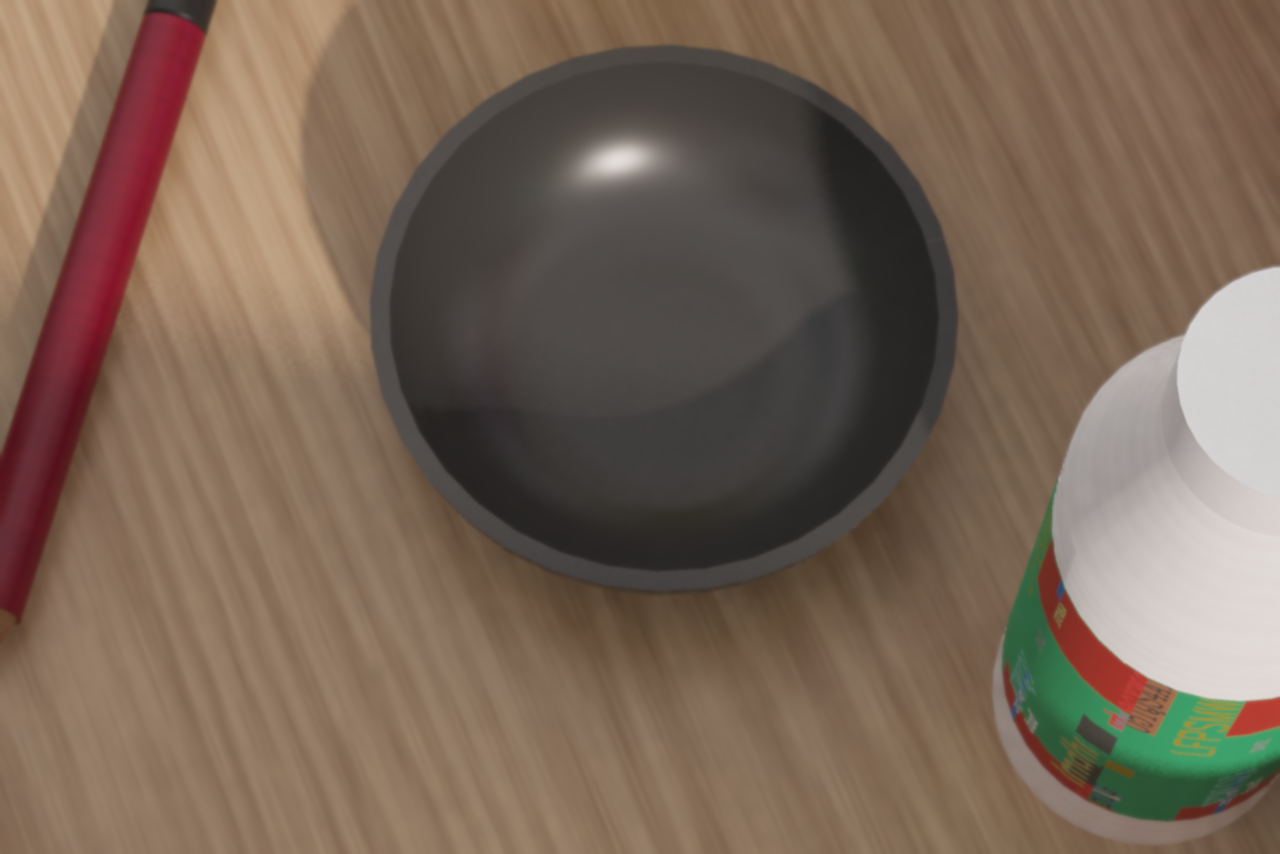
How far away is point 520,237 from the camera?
56.1 centimetres

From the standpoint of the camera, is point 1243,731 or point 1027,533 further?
point 1027,533

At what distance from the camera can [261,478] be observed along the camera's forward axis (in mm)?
554

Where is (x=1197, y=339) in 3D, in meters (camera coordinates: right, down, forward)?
(0.066, -0.010, 0.417)

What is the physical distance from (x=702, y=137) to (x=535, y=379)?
4.7 cm

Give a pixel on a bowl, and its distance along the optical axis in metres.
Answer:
(663, 319), 0.559 metres

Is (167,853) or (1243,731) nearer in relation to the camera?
(1243,731)

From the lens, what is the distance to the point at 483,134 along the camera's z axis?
549 mm

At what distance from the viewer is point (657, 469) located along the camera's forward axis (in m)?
0.550

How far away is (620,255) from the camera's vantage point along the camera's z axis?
563mm

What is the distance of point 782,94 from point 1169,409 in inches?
5.67

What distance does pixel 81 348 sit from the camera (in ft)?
1.806

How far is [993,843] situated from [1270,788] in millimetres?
44

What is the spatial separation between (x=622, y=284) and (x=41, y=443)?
9.5 cm

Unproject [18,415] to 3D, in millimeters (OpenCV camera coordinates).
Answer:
(-97, -2, 547)

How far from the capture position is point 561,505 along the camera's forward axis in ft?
1.791

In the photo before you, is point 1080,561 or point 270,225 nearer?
point 1080,561

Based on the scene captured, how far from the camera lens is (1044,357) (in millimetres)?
562
